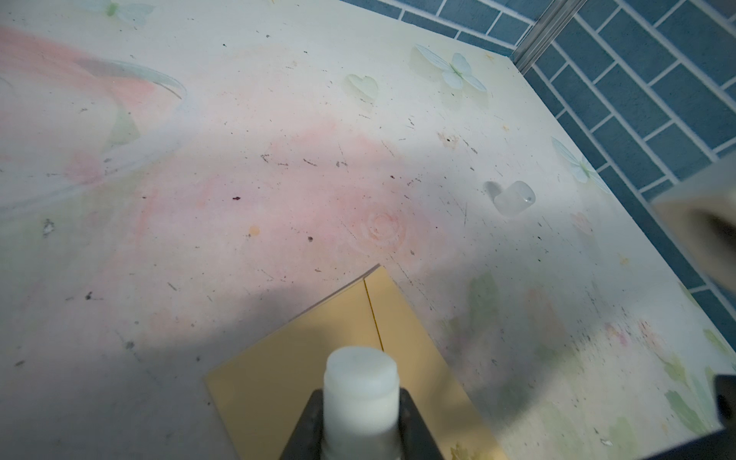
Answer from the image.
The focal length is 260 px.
Q1. what's the real distance the spot at pixel (84, 328) to the uncapped white glue stick located at (360, 382)
(in cm) No need to be exact. Digits only.
A1. 12

Q2. Depth estimate for the uncapped white glue stick located at (360, 382), please. (in cm) No need to be exact. Digits only.
A2. 7

Q3. Any idea how far the spot at pixel (150, 99) is from the spot at pixel (413, 262)? (in cm) No need to be exact. Digits only.
A3. 20

